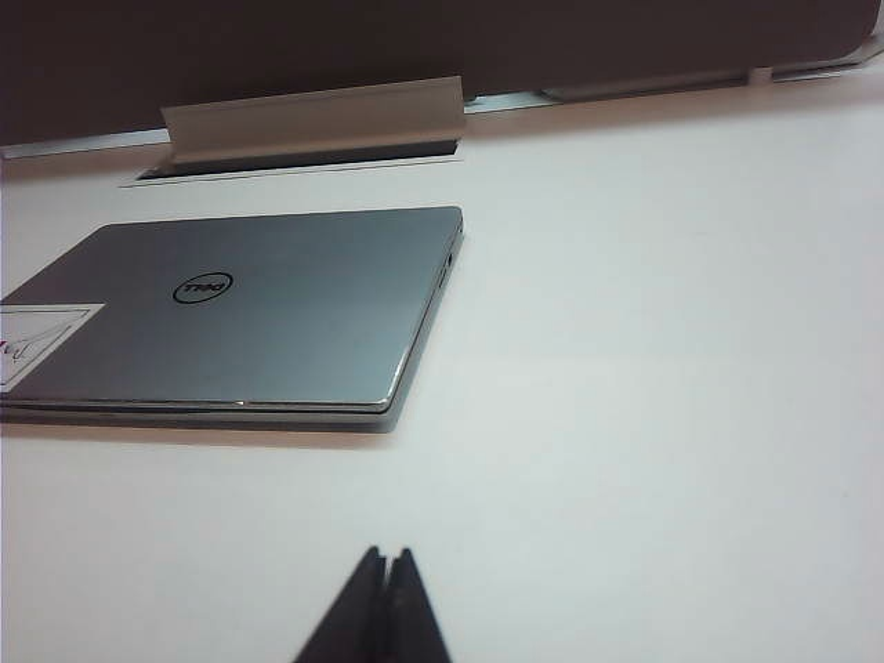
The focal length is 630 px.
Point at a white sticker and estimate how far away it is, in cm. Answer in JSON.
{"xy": [35, 330], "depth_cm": 41.3}
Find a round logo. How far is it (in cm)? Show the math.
Location: (200, 289)
Edge pixels: (173, 297), (232, 278)
Apparent span = √((232 − 173)² + (297 − 278)²) = 62 px
Physical span ≈ 4.0 cm
Depth = focal length × physical span ÷ apparent span = 630 × 4.0 ÷ 62 = 40.6 cm
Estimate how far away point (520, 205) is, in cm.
51.6
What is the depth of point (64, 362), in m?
0.38
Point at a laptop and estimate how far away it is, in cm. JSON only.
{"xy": [286, 321], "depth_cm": 37.8}
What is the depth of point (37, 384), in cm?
36.0
